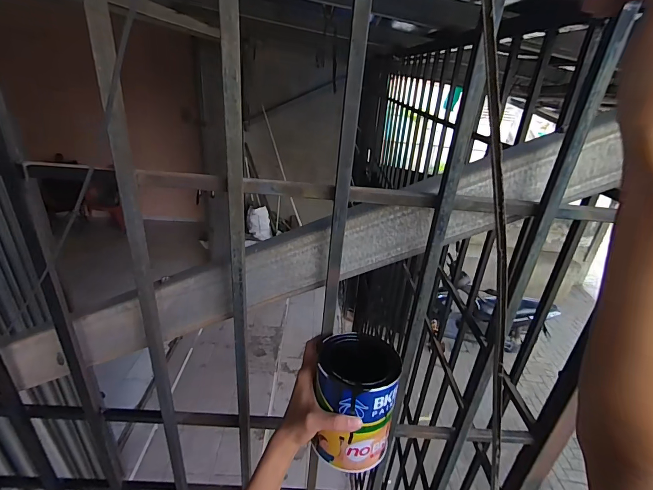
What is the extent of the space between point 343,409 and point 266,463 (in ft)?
0.369

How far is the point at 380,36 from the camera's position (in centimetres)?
168.8

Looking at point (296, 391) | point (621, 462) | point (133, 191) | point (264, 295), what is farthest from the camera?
point (264, 295)

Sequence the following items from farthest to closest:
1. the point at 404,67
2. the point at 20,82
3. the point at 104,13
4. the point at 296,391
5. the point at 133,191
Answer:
1. the point at 404,67
2. the point at 20,82
3. the point at 296,391
4. the point at 133,191
5. the point at 104,13

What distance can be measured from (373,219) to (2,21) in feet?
5.064

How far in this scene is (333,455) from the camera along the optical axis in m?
0.404

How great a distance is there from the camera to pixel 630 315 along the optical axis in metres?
0.225

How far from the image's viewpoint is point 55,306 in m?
0.428

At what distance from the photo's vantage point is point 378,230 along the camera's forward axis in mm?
437

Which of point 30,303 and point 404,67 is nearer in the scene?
point 30,303

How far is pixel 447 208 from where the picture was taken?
0.378 meters

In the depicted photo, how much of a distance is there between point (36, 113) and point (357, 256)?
1634 millimetres

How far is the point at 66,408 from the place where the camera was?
565mm

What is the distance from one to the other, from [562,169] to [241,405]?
0.509 meters

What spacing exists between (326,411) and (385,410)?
6.5cm

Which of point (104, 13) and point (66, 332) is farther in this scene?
point (66, 332)

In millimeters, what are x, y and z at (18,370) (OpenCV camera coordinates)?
(-457, 186, 509)

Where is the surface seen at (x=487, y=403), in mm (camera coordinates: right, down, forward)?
(347, 342, 743)

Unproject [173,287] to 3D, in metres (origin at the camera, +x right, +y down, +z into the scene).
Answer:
(-0.208, 0.058, 0.469)

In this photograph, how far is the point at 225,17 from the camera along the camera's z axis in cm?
29.8

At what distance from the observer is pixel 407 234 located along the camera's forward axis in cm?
43.8

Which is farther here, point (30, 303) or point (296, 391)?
point (30, 303)

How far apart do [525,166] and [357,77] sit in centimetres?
22.7
